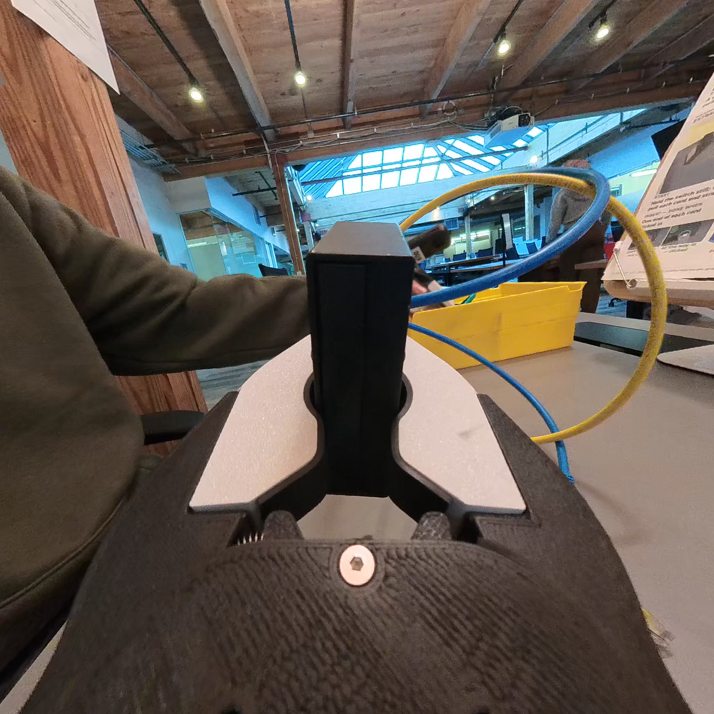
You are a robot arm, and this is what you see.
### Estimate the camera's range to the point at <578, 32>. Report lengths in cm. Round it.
Its depth is about 366 cm.

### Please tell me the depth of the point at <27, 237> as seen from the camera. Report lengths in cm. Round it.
Approximately 27 cm.

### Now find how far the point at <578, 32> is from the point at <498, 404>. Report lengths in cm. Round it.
Around 580 cm.

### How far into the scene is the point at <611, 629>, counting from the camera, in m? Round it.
0.05 m from the camera.

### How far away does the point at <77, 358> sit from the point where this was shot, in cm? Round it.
Roughly 29 cm from the viewpoint.

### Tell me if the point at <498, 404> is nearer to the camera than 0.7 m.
Yep.

